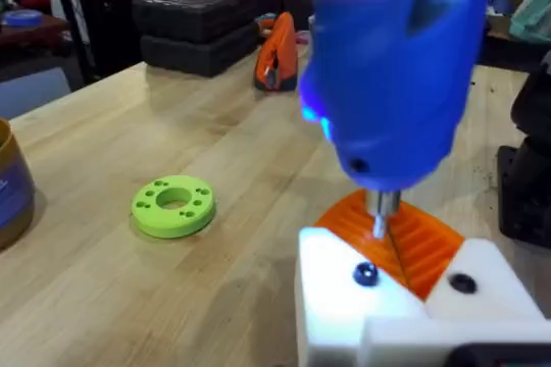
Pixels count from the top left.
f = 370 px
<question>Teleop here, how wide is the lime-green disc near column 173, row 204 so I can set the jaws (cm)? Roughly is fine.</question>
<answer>~8 cm</answer>
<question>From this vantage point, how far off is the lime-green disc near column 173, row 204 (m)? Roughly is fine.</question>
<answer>~0.43 m</answer>
